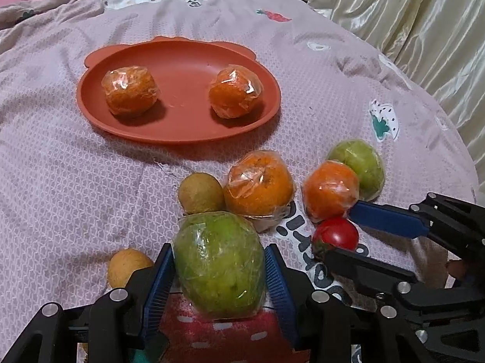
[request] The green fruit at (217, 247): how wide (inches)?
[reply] 1.6
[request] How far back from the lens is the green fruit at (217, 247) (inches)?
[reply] 3.9
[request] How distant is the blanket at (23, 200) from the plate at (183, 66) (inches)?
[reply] 6.8
